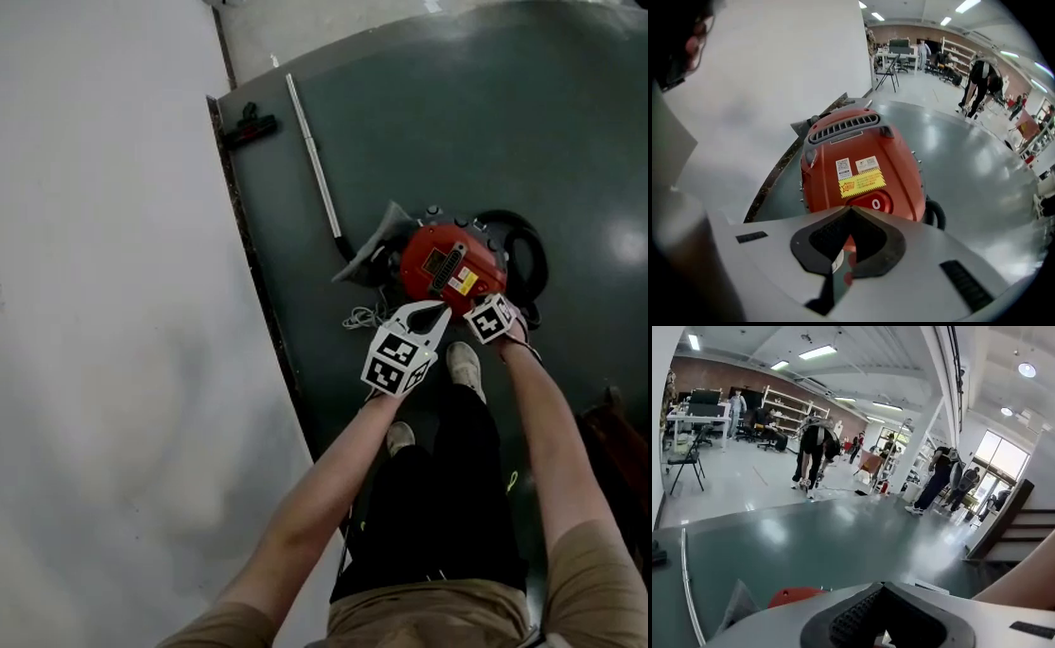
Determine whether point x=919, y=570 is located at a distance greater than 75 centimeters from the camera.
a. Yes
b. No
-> a
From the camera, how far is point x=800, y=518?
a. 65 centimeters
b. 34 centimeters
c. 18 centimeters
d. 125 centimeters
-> d
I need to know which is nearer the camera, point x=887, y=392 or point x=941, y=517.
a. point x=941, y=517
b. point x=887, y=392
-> a
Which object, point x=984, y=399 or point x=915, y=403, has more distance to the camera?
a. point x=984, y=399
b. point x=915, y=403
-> a
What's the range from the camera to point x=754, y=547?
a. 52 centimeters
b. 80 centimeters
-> b
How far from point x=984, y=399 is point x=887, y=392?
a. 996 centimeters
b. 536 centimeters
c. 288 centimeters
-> b
